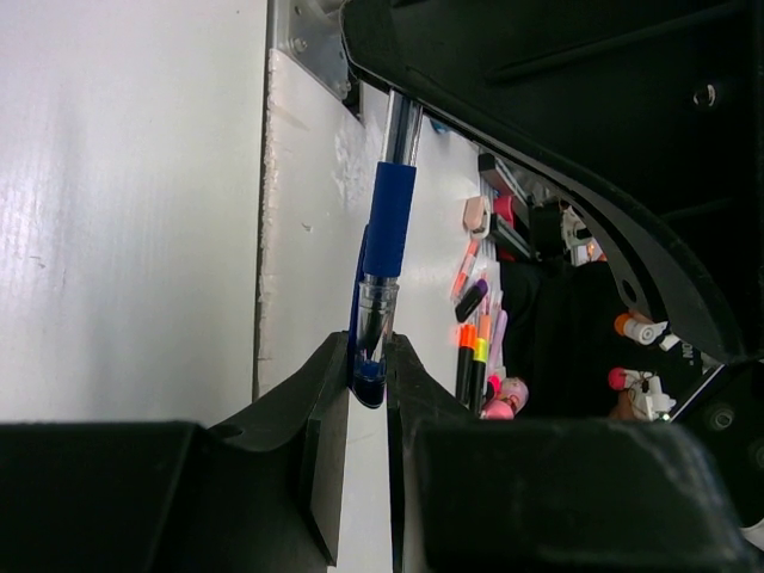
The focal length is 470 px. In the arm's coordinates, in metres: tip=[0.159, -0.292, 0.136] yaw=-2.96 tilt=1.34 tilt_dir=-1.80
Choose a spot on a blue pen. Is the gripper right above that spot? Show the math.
Blue pen: at (375, 293)
Going straight down, the gripper lands at: (365, 345)
Gap right in the picture ≈ -0.024 m, after correcting for the viewing angle (in raw pixels, the point is right of the landing spot)
Gap up in the picture ≈ 0.010 m
Picture right, in the arm's axes = (cos(yaw), sin(yaw)) = (cos(-2.96), sin(-2.96)) = (-0.984, -0.181)
Picture up, in the arm's axes = (-sin(yaw), cos(yaw)) = (0.181, -0.984)
Move = gap right × picture right + gap up × picture up = -0.024 × (-0.984, -0.181) + 0.010 × (0.181, -0.984) = (0.025, -0.005) m
Goal = tip + move = (0.159, -0.292) + (0.025, -0.005) = (0.184, -0.297) m
Length of the move = √(0.025² + (-0.005)²) = 0.025 m
Lined up (within 0.02 m)? 0.025 ≥ 0.02, so no
